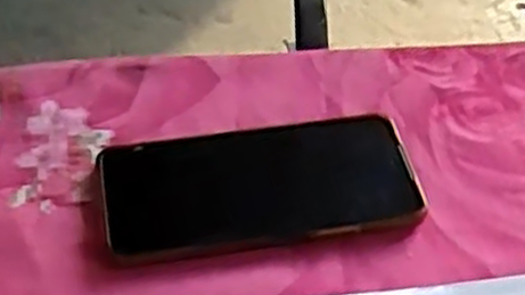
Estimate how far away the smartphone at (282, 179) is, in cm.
45.8
